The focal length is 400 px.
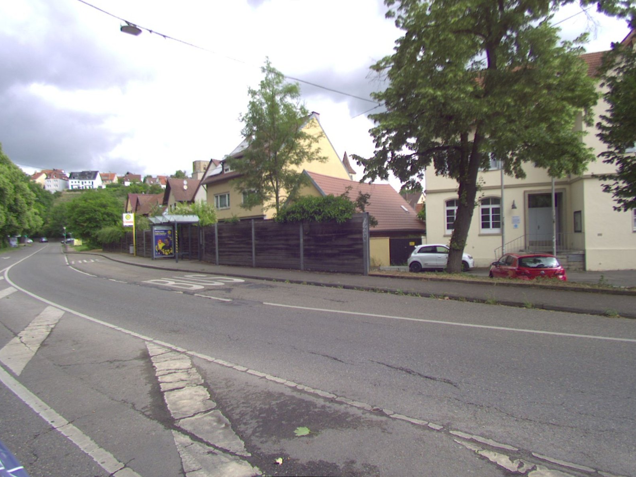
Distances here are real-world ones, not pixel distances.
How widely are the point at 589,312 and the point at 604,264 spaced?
1542 centimetres

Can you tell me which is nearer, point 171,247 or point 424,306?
point 424,306

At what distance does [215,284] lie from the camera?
1317 cm

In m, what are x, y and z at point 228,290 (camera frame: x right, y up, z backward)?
(-2.70, -1.52, -11.79)

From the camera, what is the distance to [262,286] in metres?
12.6

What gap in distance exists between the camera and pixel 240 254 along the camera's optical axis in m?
18.1

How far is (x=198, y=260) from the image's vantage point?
77.9ft

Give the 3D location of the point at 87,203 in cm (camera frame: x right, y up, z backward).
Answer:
(-2818, 418, -4704)

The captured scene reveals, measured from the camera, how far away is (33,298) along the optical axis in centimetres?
1050

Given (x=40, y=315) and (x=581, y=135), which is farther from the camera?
(x=581, y=135)

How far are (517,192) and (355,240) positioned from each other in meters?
14.5

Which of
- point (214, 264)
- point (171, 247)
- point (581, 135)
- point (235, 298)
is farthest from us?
point (171, 247)

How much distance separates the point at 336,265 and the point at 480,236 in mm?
13497

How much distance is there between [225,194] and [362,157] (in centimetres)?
2368

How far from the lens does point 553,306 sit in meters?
7.91

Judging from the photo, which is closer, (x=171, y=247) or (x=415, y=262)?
(x=415, y=262)

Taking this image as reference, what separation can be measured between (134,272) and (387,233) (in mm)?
18031

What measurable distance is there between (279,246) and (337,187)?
15782 millimetres

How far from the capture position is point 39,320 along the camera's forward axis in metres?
7.50

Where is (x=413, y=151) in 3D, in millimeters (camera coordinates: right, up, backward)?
(4188, 3731, -17720)

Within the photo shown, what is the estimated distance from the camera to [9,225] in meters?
55.4

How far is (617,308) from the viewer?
7.33 m

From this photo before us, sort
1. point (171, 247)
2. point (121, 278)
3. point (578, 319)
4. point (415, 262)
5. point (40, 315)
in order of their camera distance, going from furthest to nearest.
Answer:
point (171, 247)
point (415, 262)
point (121, 278)
point (40, 315)
point (578, 319)
